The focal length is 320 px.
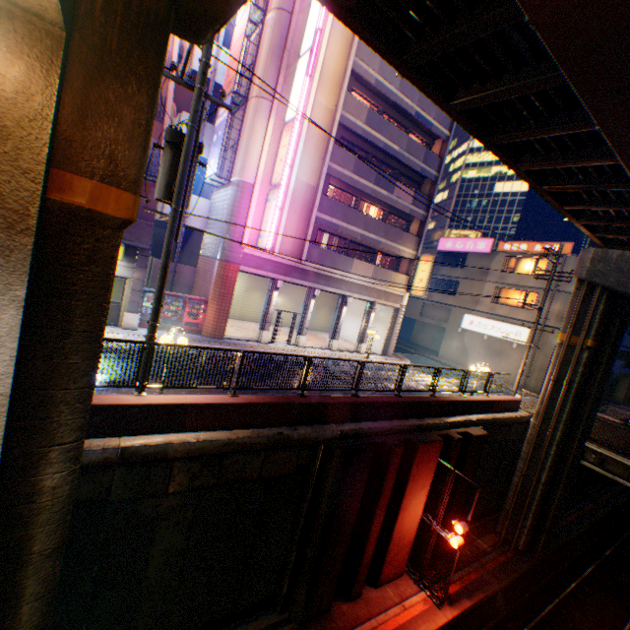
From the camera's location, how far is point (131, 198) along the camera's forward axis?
13.4ft

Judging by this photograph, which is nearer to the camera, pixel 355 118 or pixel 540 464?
pixel 540 464

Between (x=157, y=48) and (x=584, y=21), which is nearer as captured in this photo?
(x=584, y=21)

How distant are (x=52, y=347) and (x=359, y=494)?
956cm

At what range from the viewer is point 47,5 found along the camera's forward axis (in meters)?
2.81

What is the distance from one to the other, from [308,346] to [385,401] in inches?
446

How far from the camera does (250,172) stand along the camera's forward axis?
57.3ft

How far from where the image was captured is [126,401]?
700cm

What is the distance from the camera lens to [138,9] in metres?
3.66

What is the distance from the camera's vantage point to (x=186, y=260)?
25156 mm

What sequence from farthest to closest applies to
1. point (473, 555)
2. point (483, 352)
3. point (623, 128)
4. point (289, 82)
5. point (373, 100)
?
1. point (483, 352)
2. point (373, 100)
3. point (289, 82)
4. point (473, 555)
5. point (623, 128)

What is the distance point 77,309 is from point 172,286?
18.1 meters

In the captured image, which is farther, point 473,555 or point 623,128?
point 473,555

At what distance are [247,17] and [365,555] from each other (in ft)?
84.9

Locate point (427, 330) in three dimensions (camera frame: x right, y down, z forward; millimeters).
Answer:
(14536, 1968, 40625)

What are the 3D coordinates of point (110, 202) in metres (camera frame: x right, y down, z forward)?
(-2.55, -1.40, 3.93)

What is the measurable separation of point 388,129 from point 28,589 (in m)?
25.4

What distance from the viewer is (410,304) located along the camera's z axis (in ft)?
124

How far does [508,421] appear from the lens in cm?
1662

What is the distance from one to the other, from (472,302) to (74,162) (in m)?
33.7

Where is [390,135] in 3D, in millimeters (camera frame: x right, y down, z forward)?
(5185, -12369, 21688)

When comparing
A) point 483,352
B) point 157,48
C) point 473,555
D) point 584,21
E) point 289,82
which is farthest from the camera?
point 483,352

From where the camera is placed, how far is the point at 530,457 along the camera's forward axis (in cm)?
1609
